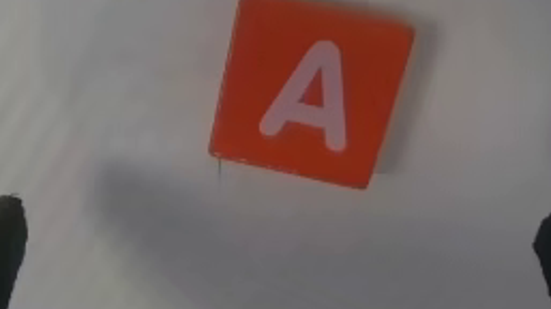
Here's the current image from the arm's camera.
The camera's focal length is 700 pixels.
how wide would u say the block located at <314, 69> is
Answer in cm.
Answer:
3.0 cm.
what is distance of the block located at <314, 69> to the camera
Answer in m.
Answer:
0.119 m.
